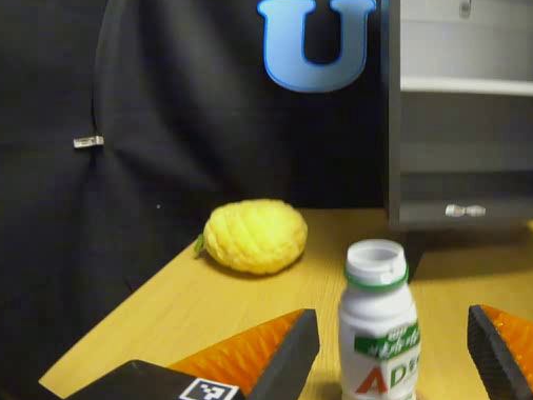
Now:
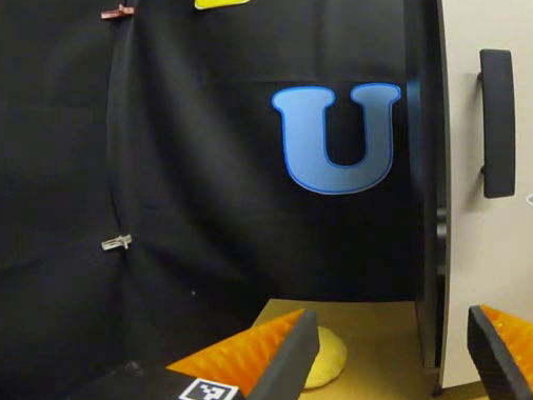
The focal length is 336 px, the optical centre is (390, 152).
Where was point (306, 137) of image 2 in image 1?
[285, 38]
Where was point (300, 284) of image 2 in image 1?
[266, 188]
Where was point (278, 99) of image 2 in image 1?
[264, 5]
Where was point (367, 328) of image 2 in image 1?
[329, 223]
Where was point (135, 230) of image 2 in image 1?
[108, 132]
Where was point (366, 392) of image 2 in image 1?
[326, 276]
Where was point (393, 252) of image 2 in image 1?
[360, 156]
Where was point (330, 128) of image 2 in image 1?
[309, 31]
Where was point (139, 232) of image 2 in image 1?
[112, 134]
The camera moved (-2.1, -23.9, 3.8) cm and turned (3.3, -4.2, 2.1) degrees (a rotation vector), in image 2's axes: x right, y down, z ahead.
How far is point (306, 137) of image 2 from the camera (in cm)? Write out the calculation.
Same point in image 1: (285, 38)
Lens distortion: too large to triangulate
Estimated depth ≈ 82.3 cm
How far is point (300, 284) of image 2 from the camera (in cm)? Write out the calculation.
Same point in image 1: (266, 188)
Lens distortion: too large to triangulate
Estimated depth ≈ 85.1 cm
